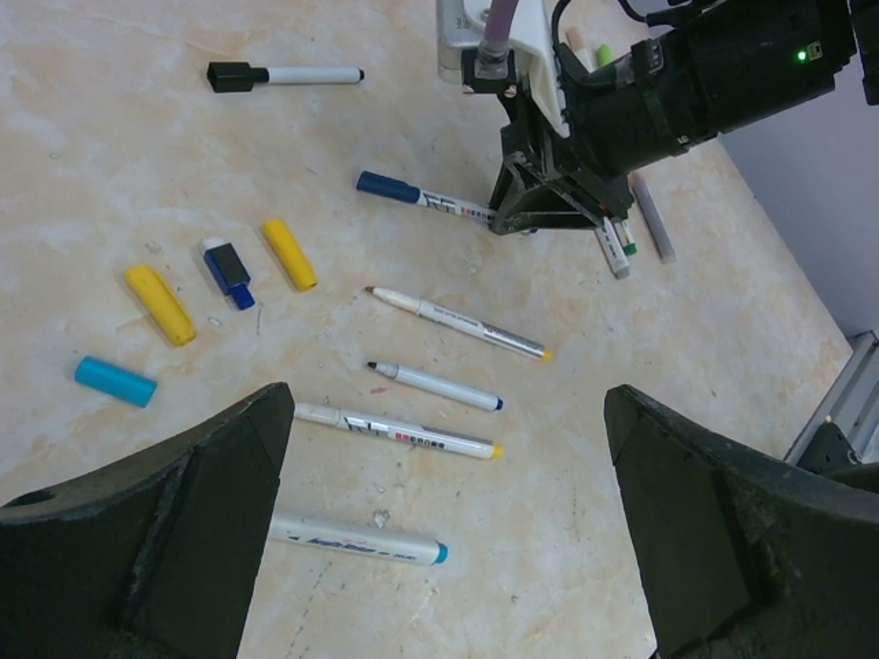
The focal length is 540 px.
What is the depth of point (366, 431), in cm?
27.9
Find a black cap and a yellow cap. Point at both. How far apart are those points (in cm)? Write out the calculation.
Black cap: at (227, 76), depth ≈ 30.7 cm
Yellow cap: at (279, 236), depth ≈ 29.0 cm
Gap across the image ≈ 10.3 cm
Depth gap = 30.7 - 29.0 = 1.7 cm
Straight-line distance = √(gap across the image² + depth gap²) = √(10.3² + 1.7²) = 10.4 cm
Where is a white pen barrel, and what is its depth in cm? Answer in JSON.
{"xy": [279, 74], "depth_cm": 32.9}
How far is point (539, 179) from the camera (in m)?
0.298
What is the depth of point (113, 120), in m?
0.277
